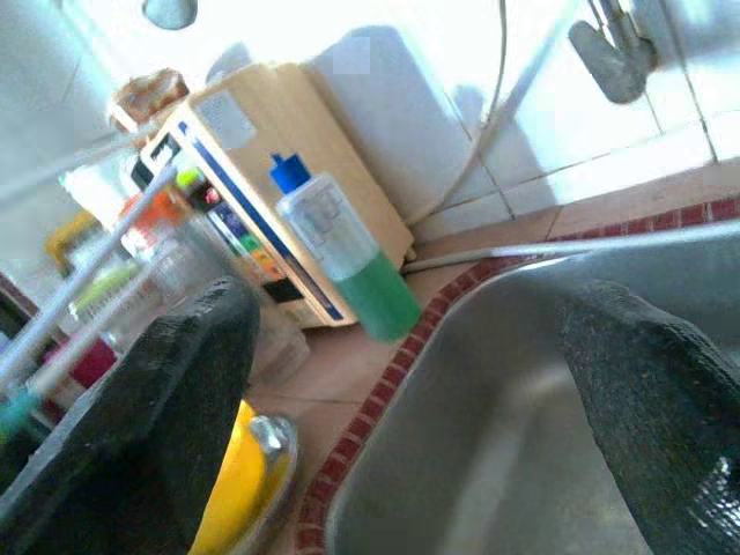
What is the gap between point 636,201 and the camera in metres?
0.398

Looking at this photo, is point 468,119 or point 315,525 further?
point 468,119

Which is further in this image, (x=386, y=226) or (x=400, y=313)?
(x=386, y=226)

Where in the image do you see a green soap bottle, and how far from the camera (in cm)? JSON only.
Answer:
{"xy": [347, 265], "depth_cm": 42.0}

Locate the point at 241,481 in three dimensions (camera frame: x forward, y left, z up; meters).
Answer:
(0.330, 0.091, -0.149)

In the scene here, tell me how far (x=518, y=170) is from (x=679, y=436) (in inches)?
17.41

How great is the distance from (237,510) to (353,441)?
0.323 feet

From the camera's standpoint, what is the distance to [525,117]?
43.6 cm

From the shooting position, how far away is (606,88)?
1.050 ft

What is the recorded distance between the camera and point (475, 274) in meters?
0.471

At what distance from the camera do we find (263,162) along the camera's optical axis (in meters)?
0.440

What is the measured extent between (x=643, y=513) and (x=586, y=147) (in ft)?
1.354

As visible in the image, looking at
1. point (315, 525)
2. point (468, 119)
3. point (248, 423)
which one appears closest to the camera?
point (315, 525)

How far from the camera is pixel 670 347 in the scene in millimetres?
70

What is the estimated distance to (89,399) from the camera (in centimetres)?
6.1

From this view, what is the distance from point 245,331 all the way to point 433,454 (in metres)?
0.364

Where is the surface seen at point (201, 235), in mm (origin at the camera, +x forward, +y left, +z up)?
(496, 178, 40)

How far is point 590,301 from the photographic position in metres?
0.089
